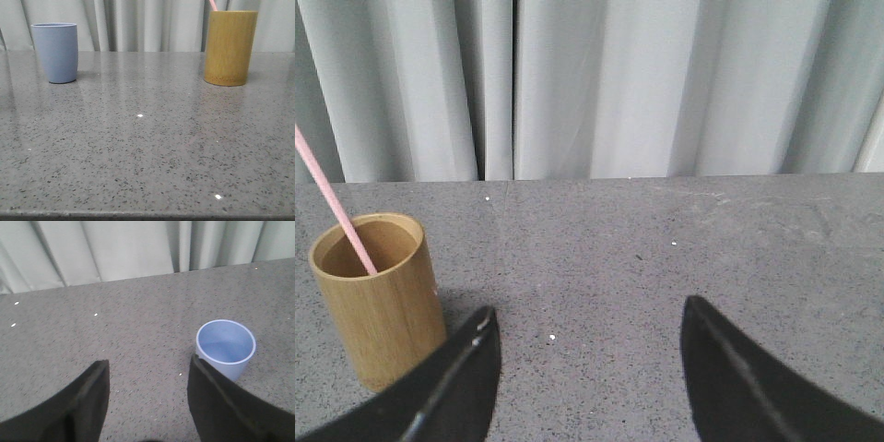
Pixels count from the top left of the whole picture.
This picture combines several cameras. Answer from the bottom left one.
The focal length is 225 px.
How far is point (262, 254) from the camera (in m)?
0.644
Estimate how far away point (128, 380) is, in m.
0.402
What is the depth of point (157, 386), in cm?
39.1
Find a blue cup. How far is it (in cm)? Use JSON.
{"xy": [225, 347], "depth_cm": 38.1}
